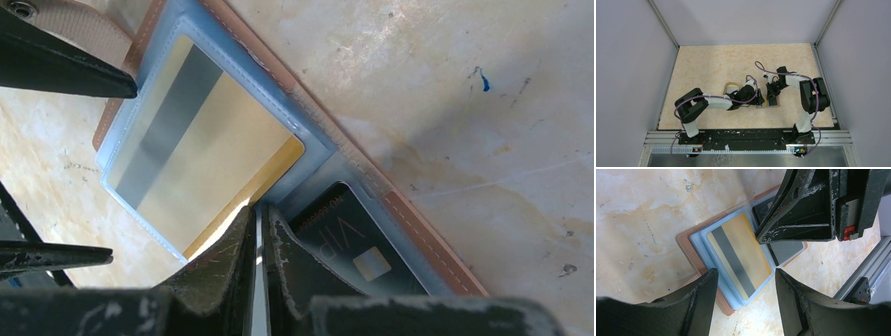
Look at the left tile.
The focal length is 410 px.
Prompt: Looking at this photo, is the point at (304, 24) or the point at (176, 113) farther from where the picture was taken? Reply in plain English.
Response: The more distant is the point at (176, 113).

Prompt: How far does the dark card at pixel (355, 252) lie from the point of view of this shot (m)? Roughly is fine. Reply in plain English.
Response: Estimated at 0.13 metres.

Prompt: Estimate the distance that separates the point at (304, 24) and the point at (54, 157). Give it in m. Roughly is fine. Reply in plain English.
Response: Looks like 0.17 metres.

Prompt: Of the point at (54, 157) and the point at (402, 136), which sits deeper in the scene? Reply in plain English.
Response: It would be the point at (54, 157).

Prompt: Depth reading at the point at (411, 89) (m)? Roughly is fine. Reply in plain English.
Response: The camera is 0.11 metres from the point at (411, 89).

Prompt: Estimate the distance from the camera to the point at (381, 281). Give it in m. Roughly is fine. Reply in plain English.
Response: I'd estimate 0.13 metres.

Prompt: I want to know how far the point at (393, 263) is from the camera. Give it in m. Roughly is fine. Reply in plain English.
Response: About 0.13 metres from the camera.

